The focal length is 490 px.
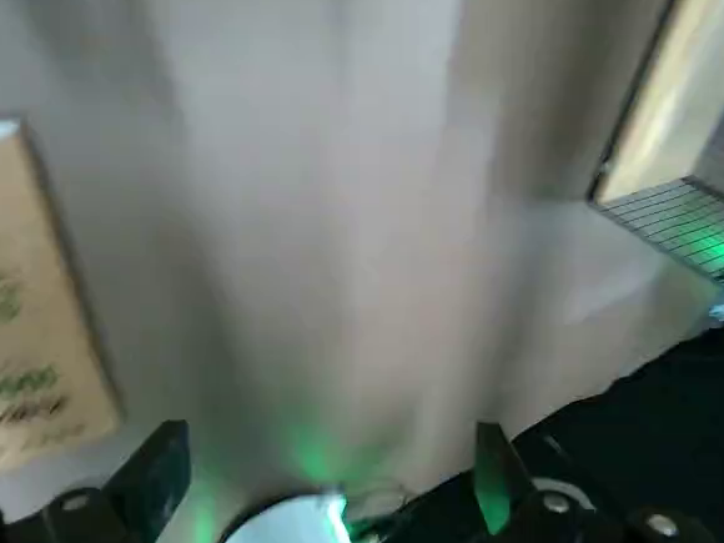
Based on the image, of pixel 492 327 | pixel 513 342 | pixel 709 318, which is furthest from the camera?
pixel 709 318

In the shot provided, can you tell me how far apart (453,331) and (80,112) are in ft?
1.345

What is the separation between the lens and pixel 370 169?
0.346 metres

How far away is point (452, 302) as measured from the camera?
500mm

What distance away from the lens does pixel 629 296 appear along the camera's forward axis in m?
0.730

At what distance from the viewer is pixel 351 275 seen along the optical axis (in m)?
0.401

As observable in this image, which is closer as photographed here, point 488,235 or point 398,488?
point 488,235

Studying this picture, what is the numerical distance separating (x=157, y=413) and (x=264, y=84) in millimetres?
270

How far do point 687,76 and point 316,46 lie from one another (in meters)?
0.367

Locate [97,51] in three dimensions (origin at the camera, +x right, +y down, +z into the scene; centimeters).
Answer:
(-12.4, -10.3, 22.6)

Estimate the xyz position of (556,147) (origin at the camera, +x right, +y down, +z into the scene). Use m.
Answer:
(0.174, -0.111, 0.433)

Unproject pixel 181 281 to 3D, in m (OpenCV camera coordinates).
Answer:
(-0.121, 0.007, 0.324)

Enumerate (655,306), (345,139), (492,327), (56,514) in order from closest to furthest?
(56,514), (345,139), (492,327), (655,306)

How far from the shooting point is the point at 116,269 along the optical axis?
11.63 inches

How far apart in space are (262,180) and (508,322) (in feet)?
1.271

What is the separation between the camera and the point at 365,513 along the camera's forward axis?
0.730 metres

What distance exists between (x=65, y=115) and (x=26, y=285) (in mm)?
94

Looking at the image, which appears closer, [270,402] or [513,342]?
[270,402]

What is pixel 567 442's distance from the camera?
2.773 feet

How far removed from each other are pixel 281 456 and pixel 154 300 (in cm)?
26.9

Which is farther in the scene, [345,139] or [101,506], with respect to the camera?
[345,139]

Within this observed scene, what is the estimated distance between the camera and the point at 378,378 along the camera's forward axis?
0.518 meters

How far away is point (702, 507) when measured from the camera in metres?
0.751
